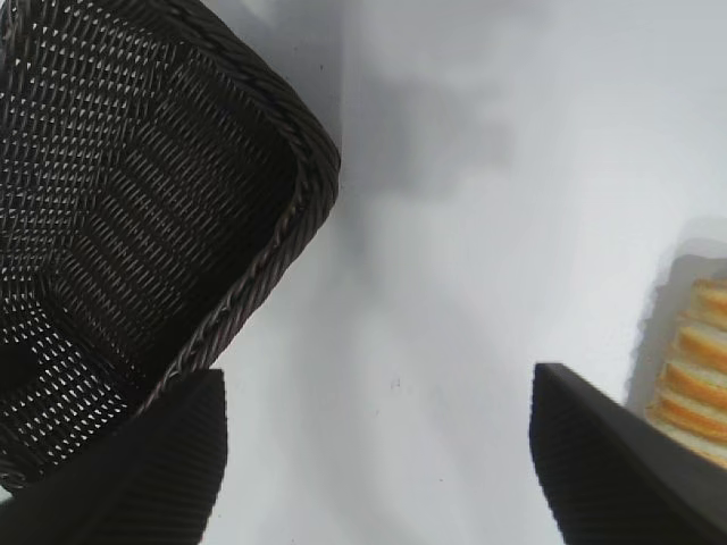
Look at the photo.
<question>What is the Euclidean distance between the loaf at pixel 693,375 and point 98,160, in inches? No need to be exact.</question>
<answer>13 inches</answer>
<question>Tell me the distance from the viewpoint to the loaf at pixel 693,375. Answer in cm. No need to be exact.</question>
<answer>24 centimeters</answer>
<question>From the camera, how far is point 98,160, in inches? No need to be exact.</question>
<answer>14 inches</answer>
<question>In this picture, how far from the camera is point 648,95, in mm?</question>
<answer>262 millimeters</answer>
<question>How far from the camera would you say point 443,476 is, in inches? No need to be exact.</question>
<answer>12 inches</answer>
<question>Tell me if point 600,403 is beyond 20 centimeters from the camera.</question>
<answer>No</answer>
